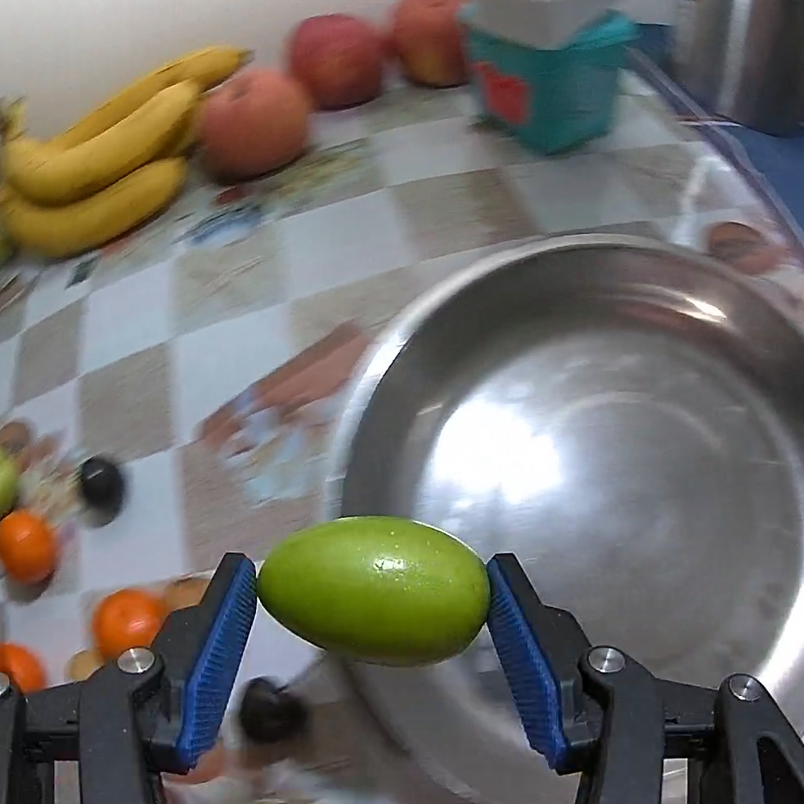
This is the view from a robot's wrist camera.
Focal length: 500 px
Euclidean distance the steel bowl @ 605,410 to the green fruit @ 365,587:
5.6 inches
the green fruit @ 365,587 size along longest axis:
2.1 inches
